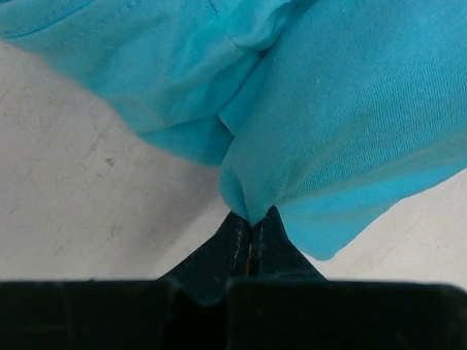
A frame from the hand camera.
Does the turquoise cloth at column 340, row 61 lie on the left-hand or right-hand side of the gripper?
Right!

